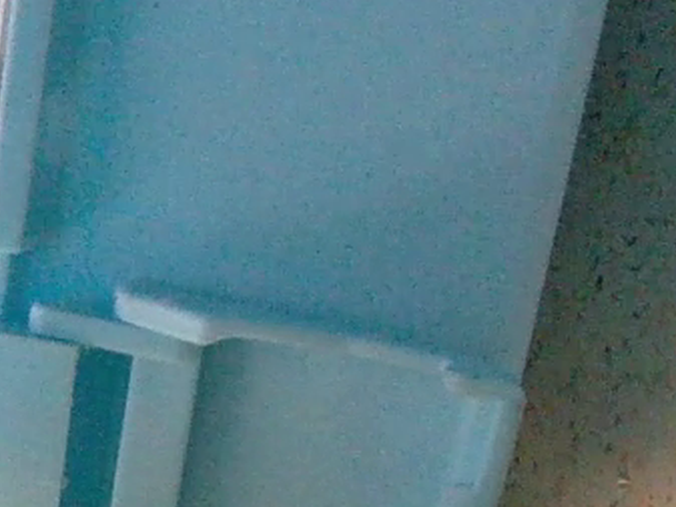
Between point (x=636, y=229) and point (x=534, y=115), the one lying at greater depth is point (x=636, y=229).
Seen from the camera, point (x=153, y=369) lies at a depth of 0.083 m.
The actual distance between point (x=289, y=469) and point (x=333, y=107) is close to 0.040 m.
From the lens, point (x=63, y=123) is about 0.088 m away.
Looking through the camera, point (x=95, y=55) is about 0.088 m away.
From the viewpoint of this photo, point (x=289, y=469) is 0.084 m away.
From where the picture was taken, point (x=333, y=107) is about 0.088 m away.
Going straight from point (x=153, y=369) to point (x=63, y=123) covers 0.030 m.
